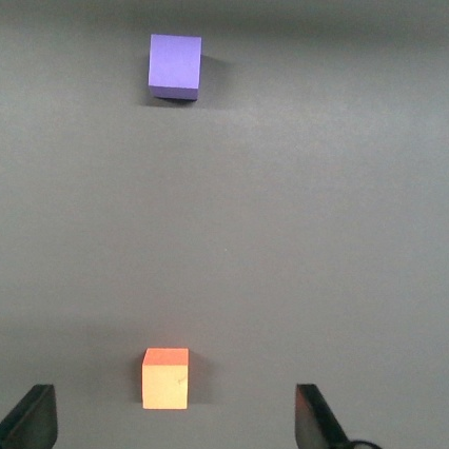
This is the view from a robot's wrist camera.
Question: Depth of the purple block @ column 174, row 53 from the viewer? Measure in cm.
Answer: Its depth is about 48.3 cm.

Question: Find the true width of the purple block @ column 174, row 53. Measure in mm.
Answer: 59 mm wide.

